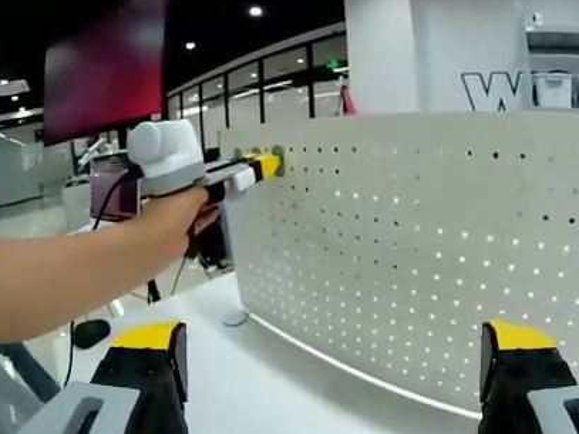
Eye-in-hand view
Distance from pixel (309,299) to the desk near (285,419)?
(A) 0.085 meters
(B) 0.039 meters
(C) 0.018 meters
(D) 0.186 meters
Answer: D
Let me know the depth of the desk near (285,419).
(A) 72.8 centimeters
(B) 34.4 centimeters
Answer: B
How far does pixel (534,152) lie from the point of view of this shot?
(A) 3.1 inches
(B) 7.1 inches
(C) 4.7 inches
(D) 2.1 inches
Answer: B
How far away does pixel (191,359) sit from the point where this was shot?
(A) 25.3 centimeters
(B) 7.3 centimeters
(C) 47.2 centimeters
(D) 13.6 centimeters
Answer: C
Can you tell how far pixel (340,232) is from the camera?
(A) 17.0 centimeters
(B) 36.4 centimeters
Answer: B
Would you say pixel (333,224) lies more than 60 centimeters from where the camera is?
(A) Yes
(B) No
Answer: B
